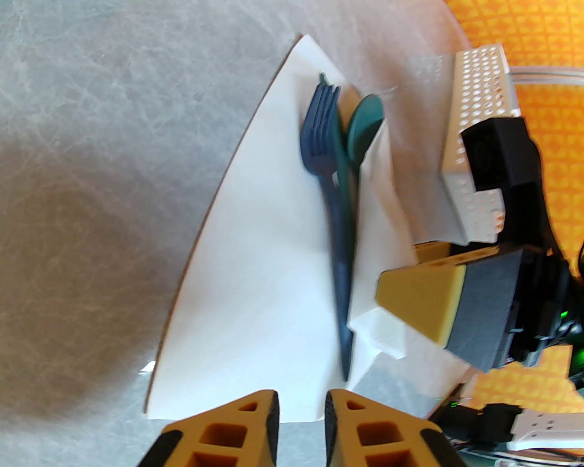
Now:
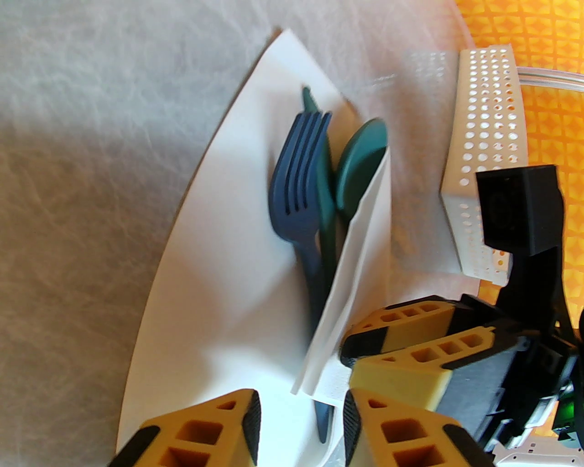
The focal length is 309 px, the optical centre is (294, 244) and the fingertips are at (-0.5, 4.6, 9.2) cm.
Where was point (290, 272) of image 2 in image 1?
[316, 201]
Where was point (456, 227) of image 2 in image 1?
[457, 202]
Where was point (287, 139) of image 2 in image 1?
[311, 102]
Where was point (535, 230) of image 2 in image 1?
[512, 166]
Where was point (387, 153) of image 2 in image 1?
[384, 122]
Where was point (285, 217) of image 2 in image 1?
[311, 157]
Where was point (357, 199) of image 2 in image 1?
[363, 152]
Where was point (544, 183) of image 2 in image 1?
[515, 133]
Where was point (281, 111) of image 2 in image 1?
[306, 87]
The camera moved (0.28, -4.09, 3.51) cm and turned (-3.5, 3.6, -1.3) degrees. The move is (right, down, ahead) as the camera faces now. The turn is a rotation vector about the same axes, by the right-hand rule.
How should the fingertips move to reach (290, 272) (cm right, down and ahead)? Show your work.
In image 1: (316, 201)
Lens distortion: small
Corrected for the turn = (316, 201) rotated by (3.5, -3.6, 1.3) degrees = (298, 182)
Disparity in y = 182 - 272 = -90 px
Pixels from centre = 182 - 244 = -62 px
Depth = (focal length · move down - pixels from centre · move ahead) / disparity = (309 · (-4.09) - (-62) · 3.51) / (-90) = (-1263.81 - (-217.62)) / (-90) = -1046.19 / (-90) = 11.6 cm
Right of the camera = (x - centre x) · depth / focal length = (290 - 294) · 11.6 / 309 = -0.2 cm
Down from the camera = (y - centre y) · depth / focal length = (272 - 244) · 11.6 / 309 = 1.1 cm
From the fingertips = (right, down, depth) - fingertips = (-0.2, 1.1, 11.6) - (-0.5, 4.6, 9.2) = (0.3, -3.5, 2.4) cm
Between the fingers? no
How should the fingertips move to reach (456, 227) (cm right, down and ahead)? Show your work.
In image 1: (457, 202)
Lens distortion: small
Corrected for the turn = (457, 202) rotated by (3.5, -3.6, 1.3) degrees = (435, 188)
Disparity in y = 188 - 227 = -39 px
Pixels from centre = 188 - 244 = -56 px
Depth = (focal length · move down - pixels from centre · move ahead) / disparity = (309 · (-4.09) - (-56) · 3.51) / (-39) = (-1263.81 - (-196.56)) / (-39) = -1067.25 / (-39) = 27.4 cm
Right of the camera ≈ 16.1 cm
Down from the camera ≈ -1.6 cm
From the fingertips = (right, down, depth) - fingertips = (16.1, -1.6, 27.4) - (-0.5, 4.6, 9.2) = (16.6, -6.2, 18.2) cm
Between the fingers? no
